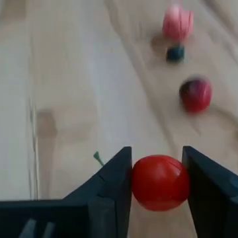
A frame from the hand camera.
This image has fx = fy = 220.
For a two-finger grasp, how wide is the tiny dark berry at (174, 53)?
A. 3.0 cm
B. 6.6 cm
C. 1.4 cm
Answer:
C
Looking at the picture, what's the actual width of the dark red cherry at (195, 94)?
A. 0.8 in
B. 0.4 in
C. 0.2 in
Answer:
A
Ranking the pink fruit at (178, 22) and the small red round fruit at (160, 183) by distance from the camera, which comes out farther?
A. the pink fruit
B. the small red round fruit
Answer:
A
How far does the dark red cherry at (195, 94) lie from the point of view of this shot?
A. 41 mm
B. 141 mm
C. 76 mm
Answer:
B
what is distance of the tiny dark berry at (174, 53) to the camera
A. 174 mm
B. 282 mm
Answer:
A
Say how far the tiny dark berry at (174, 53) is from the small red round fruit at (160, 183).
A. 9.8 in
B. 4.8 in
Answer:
B
